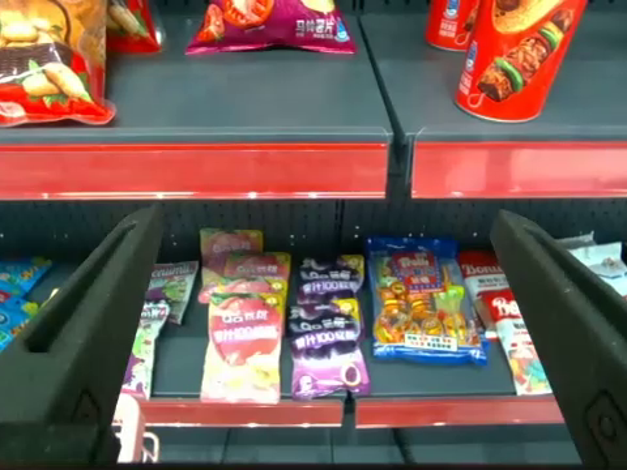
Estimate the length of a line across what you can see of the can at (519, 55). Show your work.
True size ≈ 6.2 cm
Endpoints: (471, 42), (559, 66)
Apparent size = √((559 - 471)² + (66 - 42)²) = 91 px
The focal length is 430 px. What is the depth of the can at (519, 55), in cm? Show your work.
Distance = focal length × true size / apparent size = 430 × 6.2 / 91 = 29.3 cm
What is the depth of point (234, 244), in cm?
76.1
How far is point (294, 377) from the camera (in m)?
0.606
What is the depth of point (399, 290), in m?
0.680
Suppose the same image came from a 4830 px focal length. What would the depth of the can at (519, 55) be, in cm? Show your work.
Distance = focal length × true size / apparent size = 4830 × 6.2 / 91 = 329.1 cm
